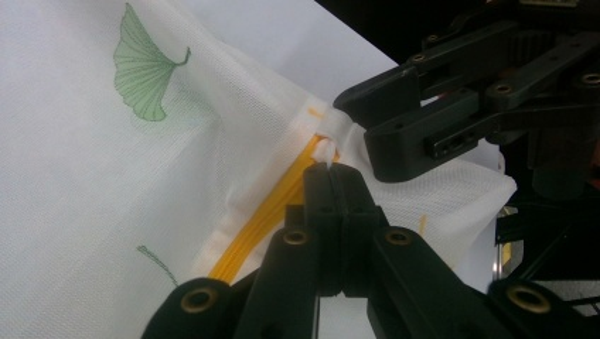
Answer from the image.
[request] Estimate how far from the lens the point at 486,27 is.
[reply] 0.169 m.
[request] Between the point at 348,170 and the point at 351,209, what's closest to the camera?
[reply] The point at 351,209.
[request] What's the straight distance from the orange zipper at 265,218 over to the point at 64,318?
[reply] 0.080 m.
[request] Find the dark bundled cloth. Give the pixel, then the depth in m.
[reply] Not in frame.
